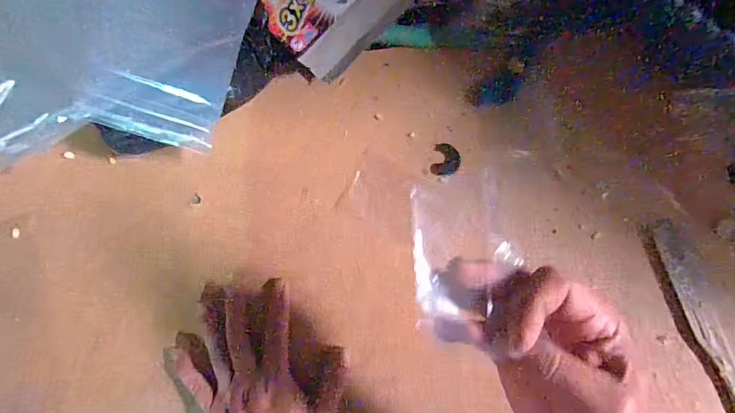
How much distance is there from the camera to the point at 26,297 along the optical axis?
1.424 feet

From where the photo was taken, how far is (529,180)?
1.394 feet

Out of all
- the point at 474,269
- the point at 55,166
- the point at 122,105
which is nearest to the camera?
the point at 474,269

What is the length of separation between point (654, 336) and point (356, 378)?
279 mm

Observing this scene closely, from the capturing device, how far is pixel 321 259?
1.353 feet

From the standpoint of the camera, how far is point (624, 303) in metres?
0.41

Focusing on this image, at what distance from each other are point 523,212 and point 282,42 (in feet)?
0.92

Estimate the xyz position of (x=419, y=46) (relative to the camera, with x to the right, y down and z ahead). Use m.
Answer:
(0.051, -0.157, 0.422)

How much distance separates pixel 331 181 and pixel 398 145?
75 millimetres

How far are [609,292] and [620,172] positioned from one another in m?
0.11

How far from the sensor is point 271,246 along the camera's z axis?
1.355 ft

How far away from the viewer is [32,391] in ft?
1.43

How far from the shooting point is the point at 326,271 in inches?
16.21

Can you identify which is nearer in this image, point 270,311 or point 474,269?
point 474,269

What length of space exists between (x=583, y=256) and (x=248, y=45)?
370 mm

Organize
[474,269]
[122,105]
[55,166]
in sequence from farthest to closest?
1. [55,166]
2. [122,105]
3. [474,269]

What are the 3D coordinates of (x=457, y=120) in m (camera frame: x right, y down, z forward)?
(0.090, -0.085, 0.428)

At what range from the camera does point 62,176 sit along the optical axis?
42.7 cm

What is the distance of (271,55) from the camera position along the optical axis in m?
0.40

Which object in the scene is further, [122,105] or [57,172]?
[57,172]

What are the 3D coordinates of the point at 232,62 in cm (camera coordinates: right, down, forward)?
(-12.3, -13.1, 39.2)

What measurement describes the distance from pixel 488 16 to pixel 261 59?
0.22 m
